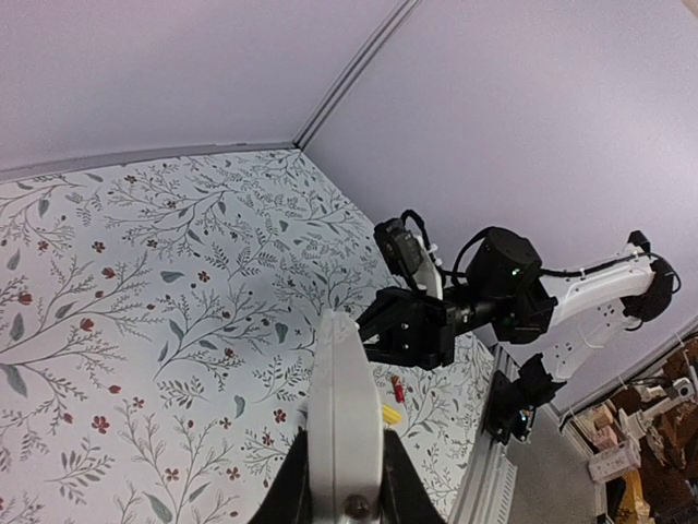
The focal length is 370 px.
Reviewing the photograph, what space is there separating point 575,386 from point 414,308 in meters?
0.751

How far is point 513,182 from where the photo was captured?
754 mm

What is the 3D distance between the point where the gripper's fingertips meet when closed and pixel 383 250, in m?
0.280

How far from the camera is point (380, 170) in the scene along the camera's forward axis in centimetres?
89.1

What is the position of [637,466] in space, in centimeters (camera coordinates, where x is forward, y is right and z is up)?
(64.8, 75.3, -54.0)

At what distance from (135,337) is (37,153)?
0.305m

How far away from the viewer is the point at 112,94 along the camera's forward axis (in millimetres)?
416

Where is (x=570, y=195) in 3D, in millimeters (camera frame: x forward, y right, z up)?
(700, 489, 132)

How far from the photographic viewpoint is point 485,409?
648 mm

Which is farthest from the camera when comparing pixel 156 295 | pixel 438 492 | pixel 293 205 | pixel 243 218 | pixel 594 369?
pixel 594 369

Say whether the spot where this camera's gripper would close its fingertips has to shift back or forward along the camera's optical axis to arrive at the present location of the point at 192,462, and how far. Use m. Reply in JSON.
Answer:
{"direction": "forward", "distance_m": 0.200}

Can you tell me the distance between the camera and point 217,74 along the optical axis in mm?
551

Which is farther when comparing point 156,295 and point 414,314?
point 156,295

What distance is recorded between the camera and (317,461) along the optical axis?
2.58 inches

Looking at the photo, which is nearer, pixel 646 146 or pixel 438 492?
pixel 438 492

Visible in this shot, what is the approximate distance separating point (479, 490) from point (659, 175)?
0.724 meters

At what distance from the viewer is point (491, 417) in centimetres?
62.4

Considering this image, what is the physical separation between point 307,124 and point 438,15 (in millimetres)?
433

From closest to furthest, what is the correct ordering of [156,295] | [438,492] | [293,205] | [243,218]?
[156,295] → [438,492] → [243,218] → [293,205]

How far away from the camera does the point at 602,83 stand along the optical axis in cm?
60.4

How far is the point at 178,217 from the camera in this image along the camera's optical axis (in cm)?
49.5

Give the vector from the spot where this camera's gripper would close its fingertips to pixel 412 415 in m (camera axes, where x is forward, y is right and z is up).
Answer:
(0.428, 0.101, -0.187)

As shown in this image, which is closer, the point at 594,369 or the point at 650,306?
the point at 650,306

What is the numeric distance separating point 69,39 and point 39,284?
28.1 centimetres

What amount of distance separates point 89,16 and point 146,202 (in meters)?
0.267

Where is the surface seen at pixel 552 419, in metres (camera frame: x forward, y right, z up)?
(0.795, 0.532, -0.418)

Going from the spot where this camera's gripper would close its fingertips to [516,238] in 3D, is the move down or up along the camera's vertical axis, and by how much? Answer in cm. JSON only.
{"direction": "up", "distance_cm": 7.2}
